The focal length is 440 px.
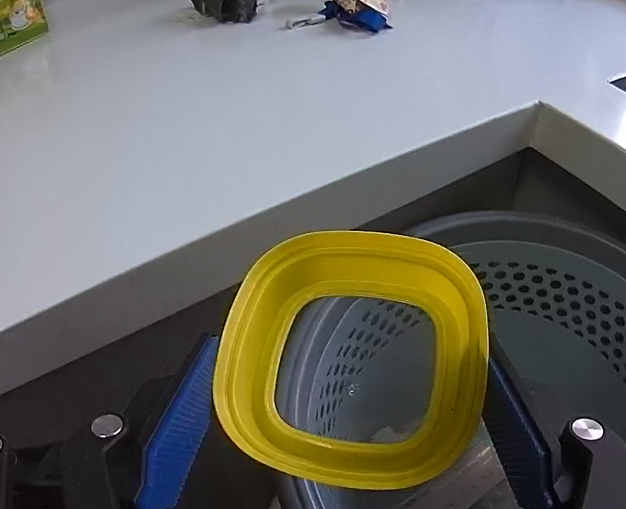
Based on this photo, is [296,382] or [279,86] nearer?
[296,382]

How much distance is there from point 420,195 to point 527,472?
0.189 meters

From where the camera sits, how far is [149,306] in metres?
0.187

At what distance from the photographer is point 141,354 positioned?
0.678 ft

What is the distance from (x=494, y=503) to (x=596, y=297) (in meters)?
0.222

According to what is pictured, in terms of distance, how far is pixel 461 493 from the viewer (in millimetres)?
355

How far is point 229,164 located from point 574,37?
1.247 feet

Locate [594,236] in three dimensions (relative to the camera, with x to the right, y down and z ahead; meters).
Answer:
(0.186, -0.010, 0.247)

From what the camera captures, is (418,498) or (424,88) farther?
(418,498)

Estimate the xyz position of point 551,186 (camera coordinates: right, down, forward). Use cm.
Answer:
(17.9, -4.9, 29.3)

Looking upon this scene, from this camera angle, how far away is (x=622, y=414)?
0.260m

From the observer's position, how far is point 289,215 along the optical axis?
19.8 centimetres

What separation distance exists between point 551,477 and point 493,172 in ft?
0.855

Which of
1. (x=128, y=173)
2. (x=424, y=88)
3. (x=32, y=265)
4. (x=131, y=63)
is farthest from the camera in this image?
(x=131, y=63)

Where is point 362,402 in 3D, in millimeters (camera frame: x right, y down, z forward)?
(37, 115, 325)

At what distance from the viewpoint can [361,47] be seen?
318 millimetres

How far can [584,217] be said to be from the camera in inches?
10.84

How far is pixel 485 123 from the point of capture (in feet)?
0.761

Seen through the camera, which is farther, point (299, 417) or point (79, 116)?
point (79, 116)

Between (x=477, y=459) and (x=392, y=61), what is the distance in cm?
36.9

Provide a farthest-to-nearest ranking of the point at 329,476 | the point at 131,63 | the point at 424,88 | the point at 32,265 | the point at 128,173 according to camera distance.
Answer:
the point at 131,63, the point at 424,88, the point at 128,173, the point at 32,265, the point at 329,476

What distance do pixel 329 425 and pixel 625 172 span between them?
0.797 ft

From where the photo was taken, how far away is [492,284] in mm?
305
